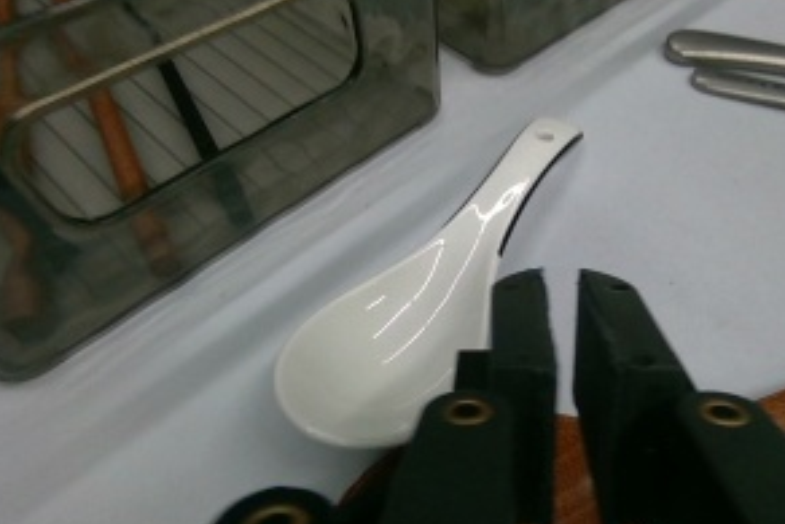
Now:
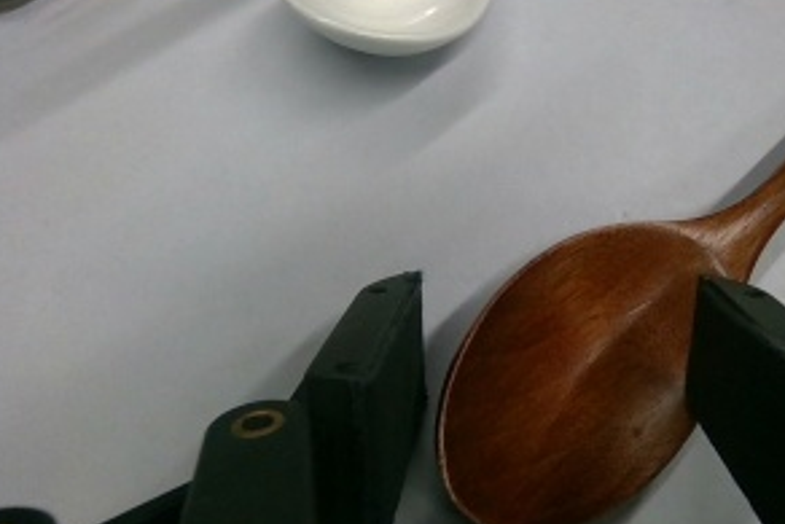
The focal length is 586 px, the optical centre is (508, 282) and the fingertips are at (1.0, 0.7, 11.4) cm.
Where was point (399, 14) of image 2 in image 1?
[395, 394]
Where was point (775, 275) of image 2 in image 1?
out of view
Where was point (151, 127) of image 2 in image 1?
[146, 508]
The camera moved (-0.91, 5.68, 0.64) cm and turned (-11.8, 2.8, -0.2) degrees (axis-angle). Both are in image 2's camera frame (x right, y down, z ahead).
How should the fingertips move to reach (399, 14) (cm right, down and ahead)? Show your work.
In image 1: (395, 394)
Lens distortion: small
With the camera's turn undone = (395, 394) rotated by (11.8, -2.8, 0.2) degrees = (367, 272)
Disparity in y = 272 − 14 = 258 px
Pixels from centre = 272 − 282 = -10 px
Depth = (focal length × move down − pixels from centre × move ahead) / disparity = (586 × 5.68 − (-10) × 0.64) / 258 = (3328.48 − (-6.4)) / 258 = 3334.88 / 258 = 12.9 cm
Right of the camera = (x − centre x) × depth / focal length = (399 − 508) × 12.9 / 586 = -2.4 cm
Down from the camera = (y − centre y) × depth / focal length = (14 − 282) × 12.9 / 586 = -5.9 cm
Offset = (right, down, depth) − fingertips = (-2.4, -5.9, 12.9) − (1.0, 0.7, 11.4) = (-3.4, -6.6, 1.5) cm
Is that point where the fingertips would close? no
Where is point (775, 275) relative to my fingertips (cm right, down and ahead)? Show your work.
In image 1: out of view, so can't triangulate
Depth by eye ≈ 12.3 cm
Right of the camera = (x − centre x) × depth / focal length = (775 − 508) × 12.3 / 586 = 5.6 cm
Down from the camera = (y − centre y) × depth / focal length = (275 − 282) × 12.3 / 586 = -0.1 cm
Offset = (right, down, depth) − fingertips = (5.6, -0.1, 12.3) − (1.0, 0.7, 11.4) = (4.6, -0.8, 0.9) cm
Is that point where the fingertips would close? maybe
